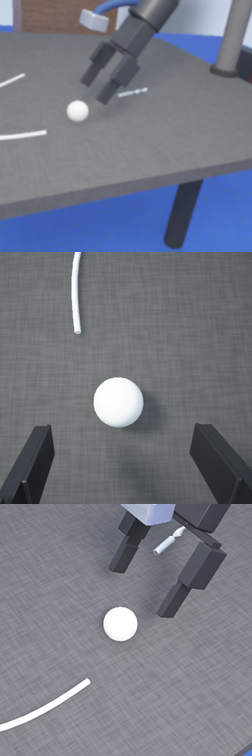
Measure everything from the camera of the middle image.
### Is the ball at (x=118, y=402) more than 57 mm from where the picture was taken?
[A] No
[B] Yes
B

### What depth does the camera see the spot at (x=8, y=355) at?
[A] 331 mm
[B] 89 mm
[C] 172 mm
C

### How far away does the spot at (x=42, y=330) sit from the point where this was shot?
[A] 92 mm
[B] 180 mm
B

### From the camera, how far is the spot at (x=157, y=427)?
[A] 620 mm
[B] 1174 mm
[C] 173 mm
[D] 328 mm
C

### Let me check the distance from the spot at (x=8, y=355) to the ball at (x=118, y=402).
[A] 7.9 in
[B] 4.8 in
B

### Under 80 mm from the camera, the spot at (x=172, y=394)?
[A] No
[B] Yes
A

